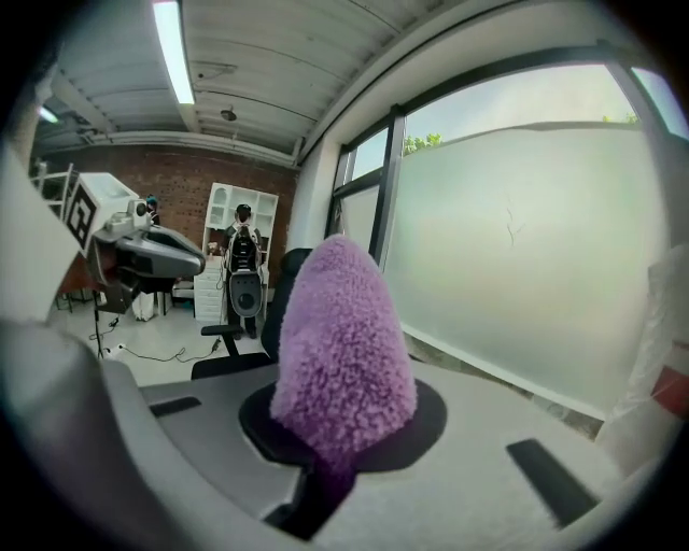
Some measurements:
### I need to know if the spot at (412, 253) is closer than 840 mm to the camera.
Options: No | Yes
No

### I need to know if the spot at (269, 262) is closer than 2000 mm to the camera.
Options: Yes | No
No

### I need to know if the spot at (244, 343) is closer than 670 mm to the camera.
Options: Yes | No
No

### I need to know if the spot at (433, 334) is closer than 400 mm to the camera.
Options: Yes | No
No

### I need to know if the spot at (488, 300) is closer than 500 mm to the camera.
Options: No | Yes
No

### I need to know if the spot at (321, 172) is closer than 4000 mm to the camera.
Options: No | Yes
Yes

